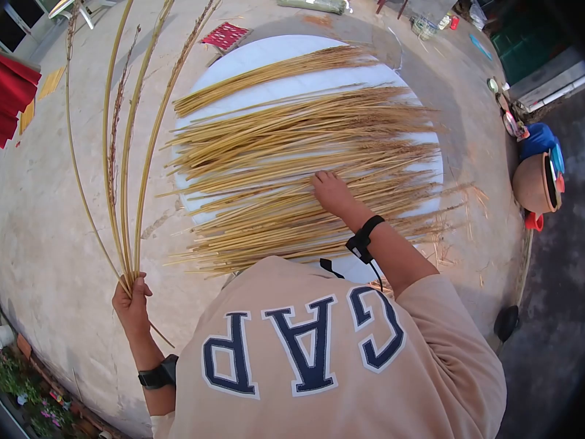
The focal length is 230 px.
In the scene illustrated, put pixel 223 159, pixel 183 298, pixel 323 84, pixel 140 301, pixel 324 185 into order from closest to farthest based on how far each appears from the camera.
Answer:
pixel 140 301
pixel 324 185
pixel 223 159
pixel 323 84
pixel 183 298

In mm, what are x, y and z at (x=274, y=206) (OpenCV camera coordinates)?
(-48, -34, 580)

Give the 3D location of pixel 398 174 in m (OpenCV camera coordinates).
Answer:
(0.326, -0.135, 0.624)

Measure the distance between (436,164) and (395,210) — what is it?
25.8cm

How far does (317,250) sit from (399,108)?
538 mm

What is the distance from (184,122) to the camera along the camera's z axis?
1.853ft

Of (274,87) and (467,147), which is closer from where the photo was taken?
(274,87)

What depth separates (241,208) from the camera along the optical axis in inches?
22.51

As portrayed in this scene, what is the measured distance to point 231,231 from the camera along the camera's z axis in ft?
1.835

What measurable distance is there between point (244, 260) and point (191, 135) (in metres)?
0.369

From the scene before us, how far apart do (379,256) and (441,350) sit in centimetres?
23.5

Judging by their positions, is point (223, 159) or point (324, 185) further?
point (223, 159)

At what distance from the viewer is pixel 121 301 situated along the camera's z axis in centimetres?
25.8

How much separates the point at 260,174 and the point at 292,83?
31.6cm

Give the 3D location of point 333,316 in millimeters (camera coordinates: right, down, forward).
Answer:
(44, 101, 217)

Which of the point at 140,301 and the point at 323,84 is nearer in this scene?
the point at 140,301

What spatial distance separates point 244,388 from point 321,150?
574 millimetres

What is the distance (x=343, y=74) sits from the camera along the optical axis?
2.118 feet

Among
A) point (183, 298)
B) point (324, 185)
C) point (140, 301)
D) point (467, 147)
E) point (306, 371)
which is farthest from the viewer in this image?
point (467, 147)

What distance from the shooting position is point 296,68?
608 millimetres

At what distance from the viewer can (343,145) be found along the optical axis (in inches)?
23.78

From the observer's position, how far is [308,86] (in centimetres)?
61.6

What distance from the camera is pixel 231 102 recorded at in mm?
578
